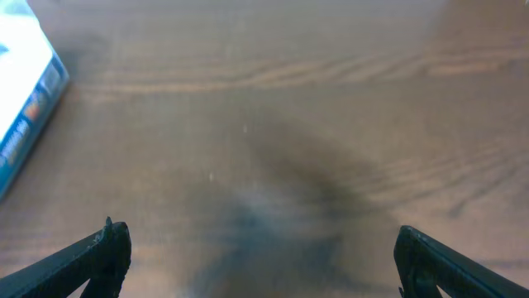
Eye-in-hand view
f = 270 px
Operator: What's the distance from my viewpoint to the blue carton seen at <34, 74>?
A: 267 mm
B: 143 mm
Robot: A
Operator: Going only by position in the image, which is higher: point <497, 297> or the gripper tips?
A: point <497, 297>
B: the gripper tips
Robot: B
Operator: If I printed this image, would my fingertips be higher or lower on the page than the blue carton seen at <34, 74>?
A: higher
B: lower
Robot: B
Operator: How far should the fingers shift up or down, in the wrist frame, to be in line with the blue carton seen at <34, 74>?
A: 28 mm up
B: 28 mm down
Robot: A
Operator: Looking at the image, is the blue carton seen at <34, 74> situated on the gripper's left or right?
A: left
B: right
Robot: A
